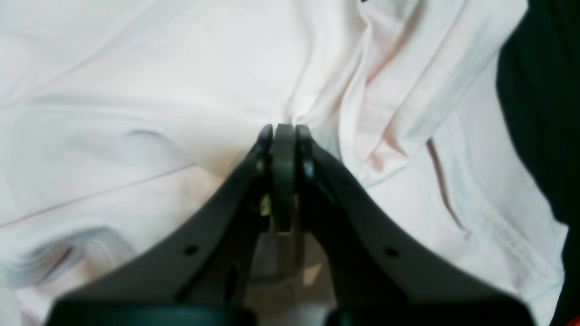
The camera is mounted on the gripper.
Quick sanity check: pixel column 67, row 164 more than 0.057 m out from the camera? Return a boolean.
true
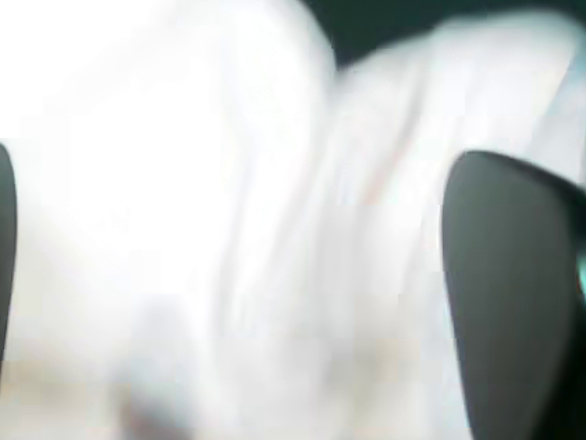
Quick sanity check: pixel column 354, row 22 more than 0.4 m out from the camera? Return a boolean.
false
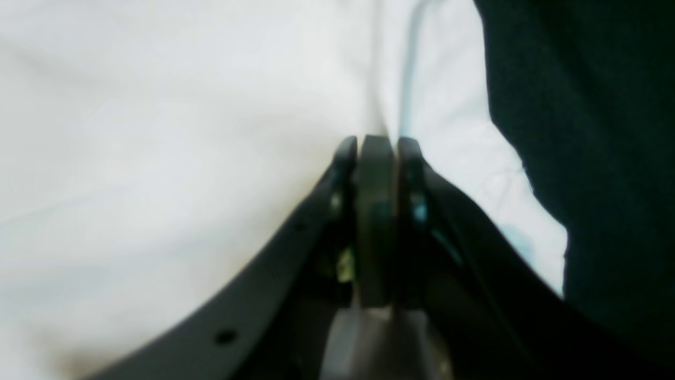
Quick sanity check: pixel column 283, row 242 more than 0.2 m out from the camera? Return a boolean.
false
